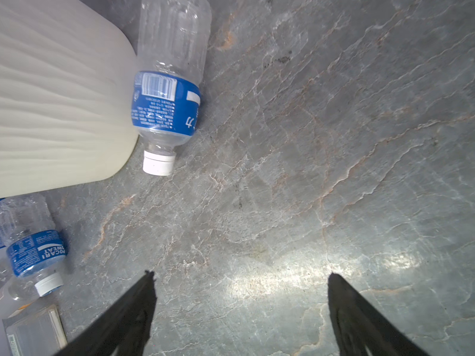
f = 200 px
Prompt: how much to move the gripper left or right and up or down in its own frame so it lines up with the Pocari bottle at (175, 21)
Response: You'd move 0.054 meters left and 0.118 meters up.

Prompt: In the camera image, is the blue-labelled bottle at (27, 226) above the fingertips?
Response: Yes.

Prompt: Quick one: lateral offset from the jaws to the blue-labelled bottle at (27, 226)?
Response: Around 0.349 meters left.

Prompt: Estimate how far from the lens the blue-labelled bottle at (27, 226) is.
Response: Around 0.329 meters.

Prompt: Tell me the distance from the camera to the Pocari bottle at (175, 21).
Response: 0.171 meters from the camera.

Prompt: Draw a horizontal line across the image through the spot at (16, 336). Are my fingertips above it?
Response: Yes.

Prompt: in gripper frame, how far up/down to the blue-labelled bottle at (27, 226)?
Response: You'd move 0.137 meters down.

